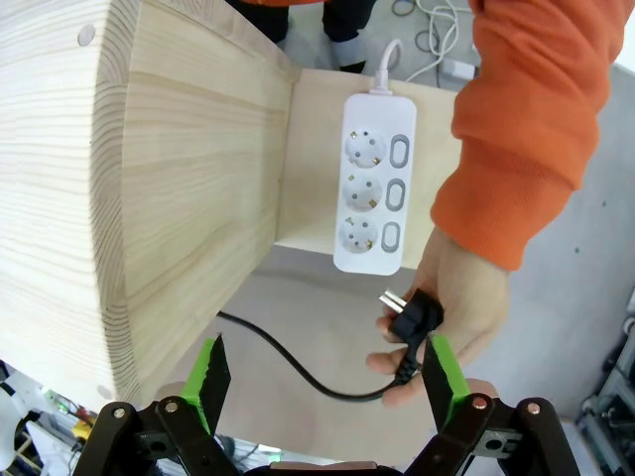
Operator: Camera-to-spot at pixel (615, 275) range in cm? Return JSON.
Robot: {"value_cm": 127.0}
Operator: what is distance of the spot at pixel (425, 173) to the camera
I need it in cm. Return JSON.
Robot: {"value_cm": 36.6}
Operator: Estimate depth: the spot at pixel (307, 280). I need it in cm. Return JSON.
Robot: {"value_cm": 47.5}
